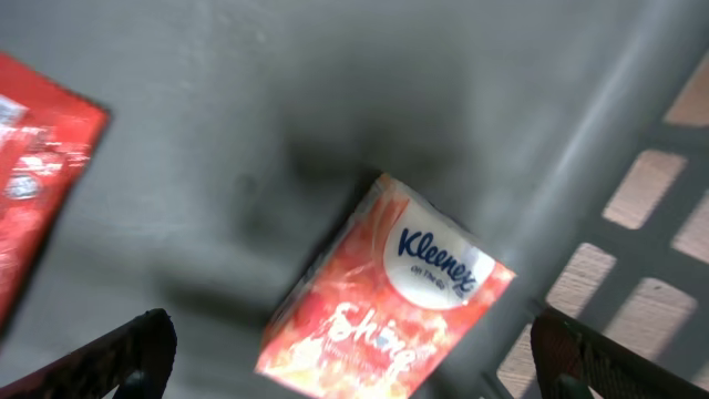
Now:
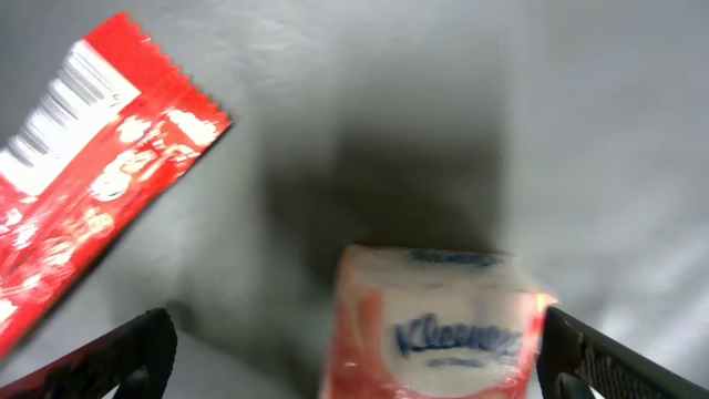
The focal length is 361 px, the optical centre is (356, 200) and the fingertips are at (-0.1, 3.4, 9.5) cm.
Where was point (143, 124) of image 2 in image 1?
[35, 132]
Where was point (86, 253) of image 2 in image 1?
[26, 245]
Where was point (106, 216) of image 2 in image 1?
[33, 212]
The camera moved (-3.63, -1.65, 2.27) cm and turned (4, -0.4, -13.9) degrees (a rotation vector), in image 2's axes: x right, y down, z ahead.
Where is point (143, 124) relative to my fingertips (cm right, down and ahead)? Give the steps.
In image 1: (35, 132)
Lens distortion: small
Corrected for the turn = (35, 132) rotated by (-4, 0.4, 13.9) degrees = (67, 85)
Shift in x = 67 - 143 = -76 px
Pixels from centre = 67 - 356 = -289 px
Depth = (focal length × move right - pixels from centre × move ahead) / shift = (361 × (-3.63) - (-289) × 2.27) / (-76) = (-1310.43 - (-656.03)) / (-76) = -654.4 / (-76) = 8.6 cm
Right of the camera = (x - centre x) × depth / focal length = (143 - 356) × 8.6 / 361 = -5.1 cm
Down from the camera = (y - centre y) × depth / focal length = (124 - 200) × 8.6 / 361 = -1.8 cm
From the fingertips = (right, down, depth) - fingertips = (-5.1, -1.8, 8.6) - (-0.1, 3.4, 9.5) = (-5.0, -5.2, -0.9) cm
Between the fingers? no
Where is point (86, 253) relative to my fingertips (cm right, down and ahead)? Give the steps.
In image 1: (26, 245)
Lens distortion: small
Corrected for the turn = (26, 245) rotated by (-4, 0.4, 13.9) degrees = (25, 190)
Shift in y = 190 - 253 = -63 px
Pixels from centre = 190 - 200 = -10 px
Depth = (focal length × move down - pixels from centre × move ahead) / shift = (361 × (-1.65) - (-10) × 2.27) / (-63) = (-595.65 - (-22.7)) / (-63) = -572.95 / (-63) = 9.1 cm
Right of the camera = (x - centre x) × depth / focal length = (86 - 356) × 9.1 / 361 = -6.8 cm
Down from the camera = (y - centre y) × depth / focal length = (253 - 200) × 9.1 / 361 = 1.3 cm
From the fingertips = (right, down, depth) - fingertips = (-6.8, 1.3, 9.1) - (-0.1, 3.4, 9.5) = (-6.7, -2.1, -0.4) cm
Between the fingers? no
